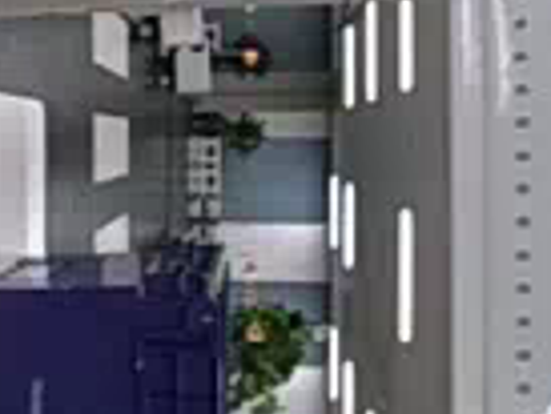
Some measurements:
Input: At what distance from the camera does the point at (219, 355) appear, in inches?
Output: 43in
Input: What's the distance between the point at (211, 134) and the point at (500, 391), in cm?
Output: 1053cm
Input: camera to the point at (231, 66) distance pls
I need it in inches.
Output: 425in
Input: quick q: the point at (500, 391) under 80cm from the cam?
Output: yes
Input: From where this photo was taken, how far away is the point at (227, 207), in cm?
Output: 1125cm
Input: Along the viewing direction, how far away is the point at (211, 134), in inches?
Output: 430in
